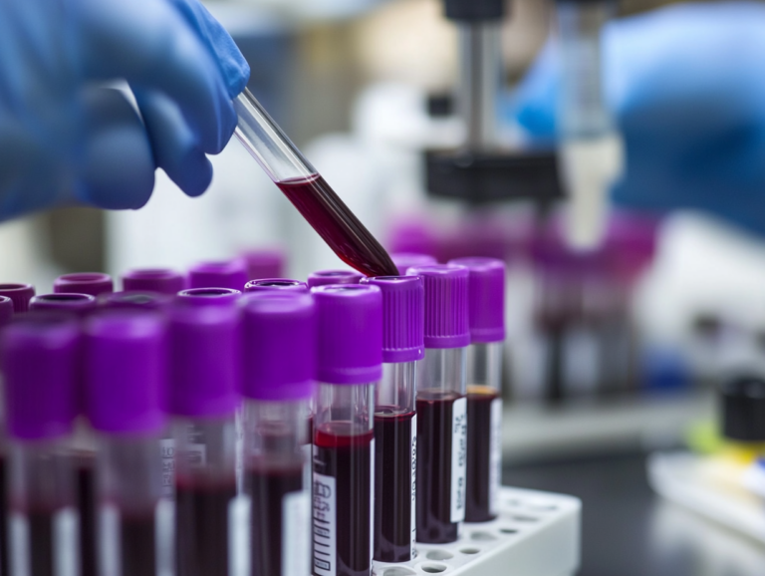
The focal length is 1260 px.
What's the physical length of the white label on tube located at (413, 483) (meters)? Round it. 0.04 m
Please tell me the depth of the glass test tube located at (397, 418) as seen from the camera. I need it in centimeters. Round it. 34 cm
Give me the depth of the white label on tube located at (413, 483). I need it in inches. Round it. 14 in
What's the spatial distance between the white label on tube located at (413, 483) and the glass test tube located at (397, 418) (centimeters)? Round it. 2 cm
